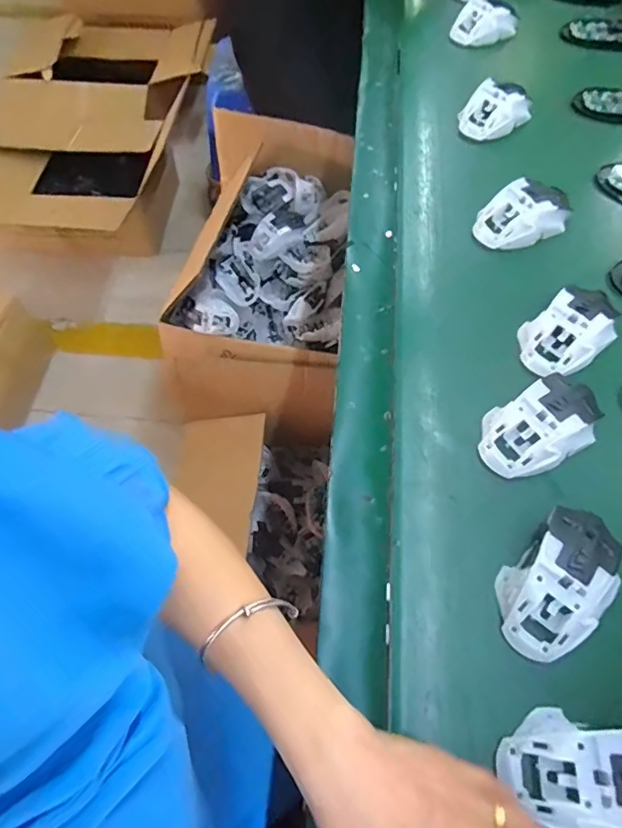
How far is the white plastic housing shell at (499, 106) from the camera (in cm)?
63.3
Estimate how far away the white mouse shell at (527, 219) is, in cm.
54.6
